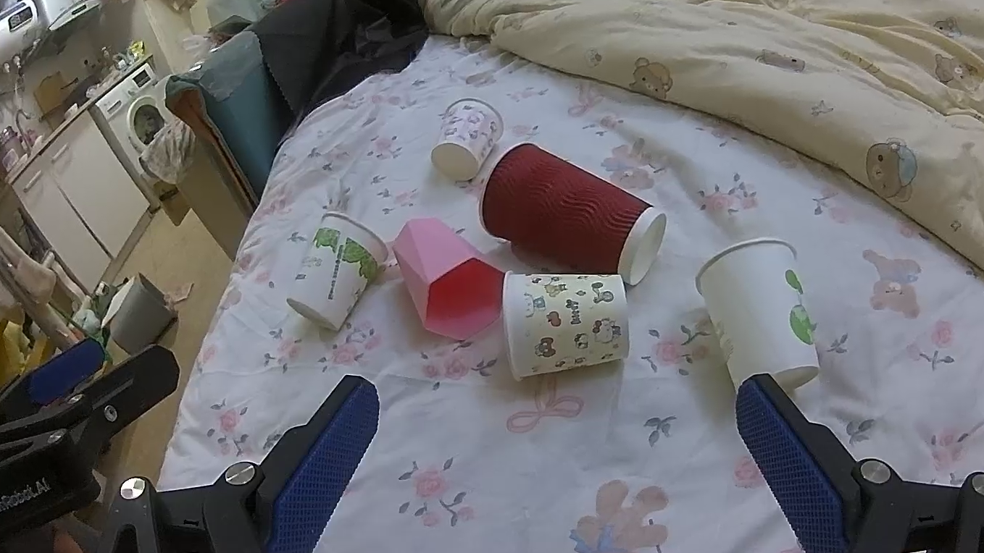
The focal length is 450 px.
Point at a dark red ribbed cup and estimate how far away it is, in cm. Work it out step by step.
Position in the image: (566, 210)
Edge pixels: (551, 258), (593, 174)
Size in pixels = √((593 - 551)² + (258 - 174)²) = 94 px
True size ≈ 7.0 cm
Distance = focal length × true size / size in pixels = 450 × 7.0 / 94 = 33.5 cm
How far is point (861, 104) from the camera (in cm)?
32.6
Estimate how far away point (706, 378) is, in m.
0.267
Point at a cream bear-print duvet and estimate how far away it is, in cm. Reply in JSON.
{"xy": [864, 48], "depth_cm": 41.8}
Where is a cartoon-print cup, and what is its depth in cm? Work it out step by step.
Position in the image: (566, 323)
Edge pixels: (503, 326), (626, 318)
Size in pixels = √((626 - 503)² + (326 - 318)²) = 123 px
True size ≈ 7.1 cm
Distance = focal length × true size / size in pixels = 450 × 7.1 / 123 = 26.0 cm
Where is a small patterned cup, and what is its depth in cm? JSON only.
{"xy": [467, 137], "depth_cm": 43.8}
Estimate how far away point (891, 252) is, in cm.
28.1
